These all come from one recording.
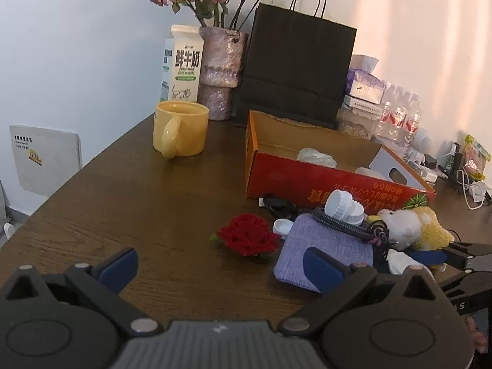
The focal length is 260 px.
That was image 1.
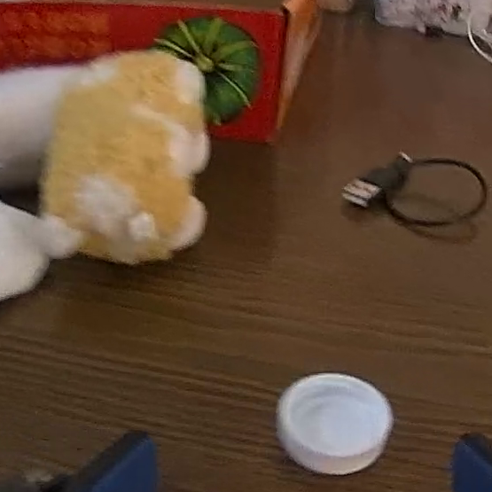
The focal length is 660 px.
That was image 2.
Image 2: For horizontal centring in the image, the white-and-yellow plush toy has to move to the right.
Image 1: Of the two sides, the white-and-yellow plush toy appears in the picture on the right.
